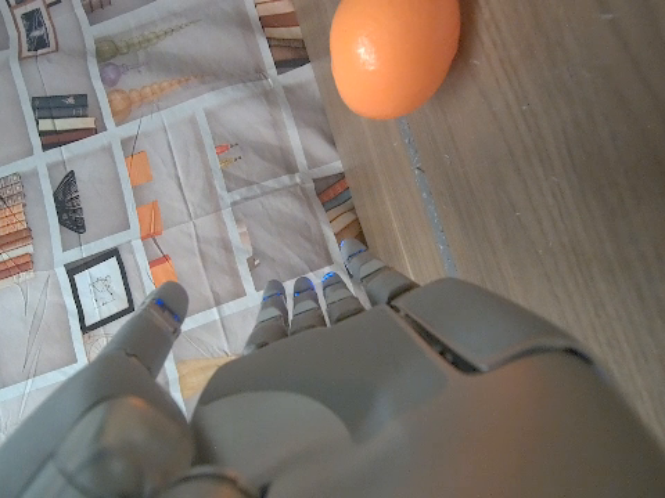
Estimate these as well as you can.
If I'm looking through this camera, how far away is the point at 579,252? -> 15.9 centimeters
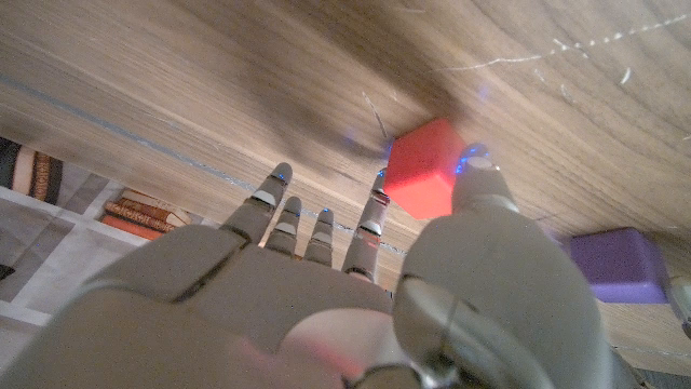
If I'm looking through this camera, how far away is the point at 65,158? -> 42.1 centimeters
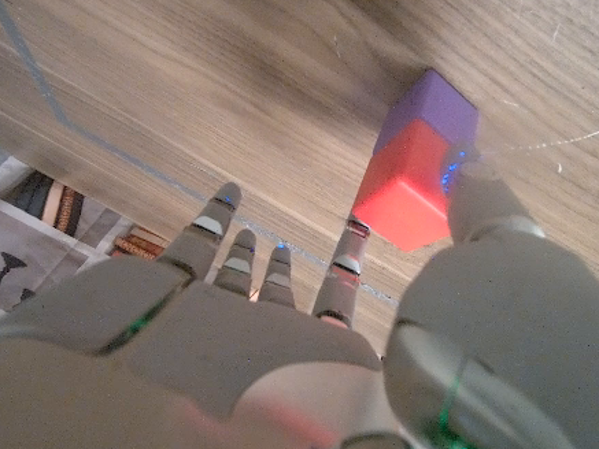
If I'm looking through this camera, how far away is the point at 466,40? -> 15.2 centimeters
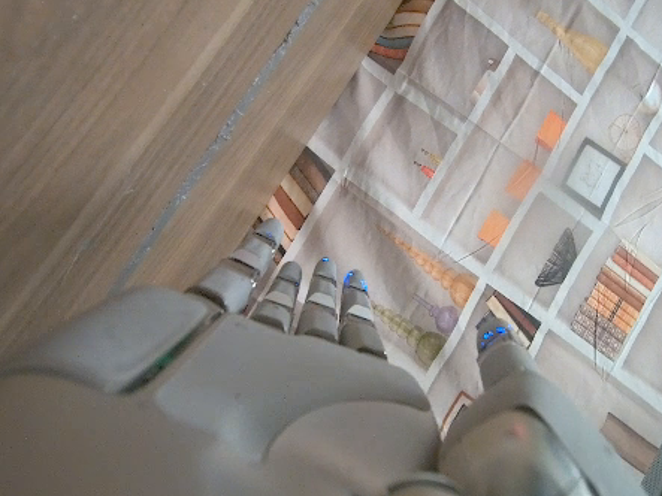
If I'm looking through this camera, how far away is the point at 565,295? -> 55.6 centimeters
